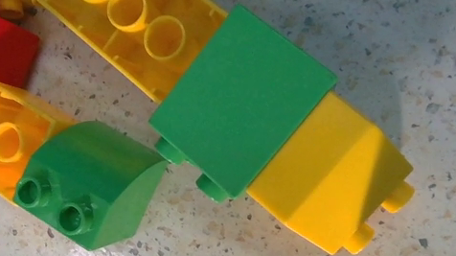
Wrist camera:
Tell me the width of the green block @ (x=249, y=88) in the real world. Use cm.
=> Around 3.1 cm
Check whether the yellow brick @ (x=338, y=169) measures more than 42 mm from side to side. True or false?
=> False
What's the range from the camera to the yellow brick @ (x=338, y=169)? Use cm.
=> Around 8.8 cm
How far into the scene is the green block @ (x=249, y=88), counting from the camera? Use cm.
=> Around 9.2 cm
